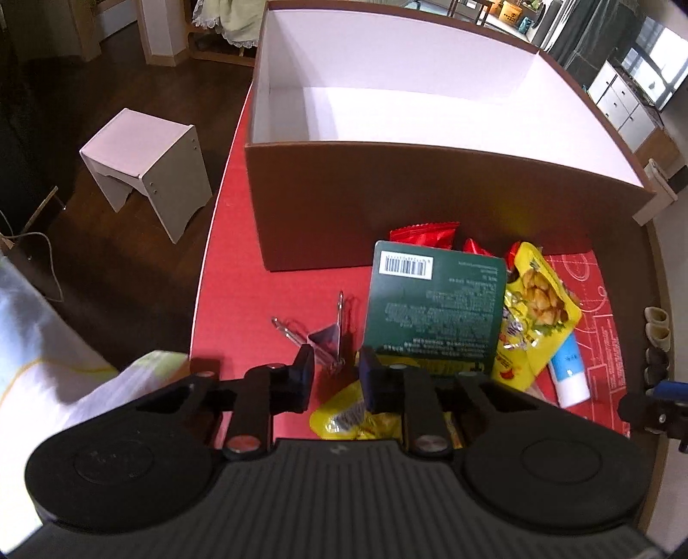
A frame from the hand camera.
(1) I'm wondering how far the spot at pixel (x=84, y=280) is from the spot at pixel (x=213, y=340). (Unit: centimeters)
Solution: Approximately 98.8 centimeters.
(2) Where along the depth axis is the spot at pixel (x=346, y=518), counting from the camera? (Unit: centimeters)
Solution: Roughly 4.0 centimeters.
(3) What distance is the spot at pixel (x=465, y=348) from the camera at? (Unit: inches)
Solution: Estimated at 7.4 inches.
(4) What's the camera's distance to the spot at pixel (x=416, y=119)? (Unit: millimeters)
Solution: Roughly 328 millimeters.
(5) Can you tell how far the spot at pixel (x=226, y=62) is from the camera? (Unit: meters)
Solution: Its depth is about 1.456 meters.
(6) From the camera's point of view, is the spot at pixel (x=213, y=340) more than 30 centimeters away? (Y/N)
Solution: N
